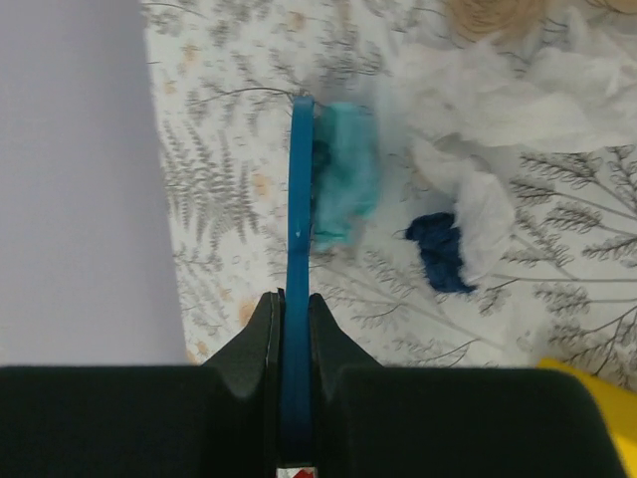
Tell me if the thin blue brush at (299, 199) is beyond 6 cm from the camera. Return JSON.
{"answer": true}

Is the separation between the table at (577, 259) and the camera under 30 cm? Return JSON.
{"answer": true}

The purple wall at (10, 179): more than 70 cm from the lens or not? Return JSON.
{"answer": false}

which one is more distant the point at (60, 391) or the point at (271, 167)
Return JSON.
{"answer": "point at (271, 167)"}

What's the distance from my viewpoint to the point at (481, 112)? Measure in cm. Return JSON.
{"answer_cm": 15.9}

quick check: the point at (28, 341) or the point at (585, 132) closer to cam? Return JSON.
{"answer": "point at (585, 132)"}

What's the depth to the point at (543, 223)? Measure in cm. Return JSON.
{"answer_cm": 15.8}

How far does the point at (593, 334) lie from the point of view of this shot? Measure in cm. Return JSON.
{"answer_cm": 15.8}

